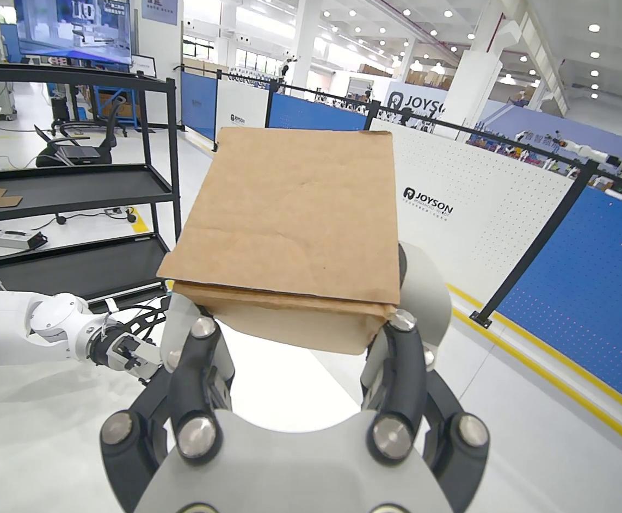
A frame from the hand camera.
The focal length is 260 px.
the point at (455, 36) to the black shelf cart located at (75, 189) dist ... 677 centimetres
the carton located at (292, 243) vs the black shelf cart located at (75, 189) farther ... the black shelf cart
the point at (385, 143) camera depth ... 11 centimetres
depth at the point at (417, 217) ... 172 centimetres
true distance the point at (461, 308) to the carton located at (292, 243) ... 196 centimetres
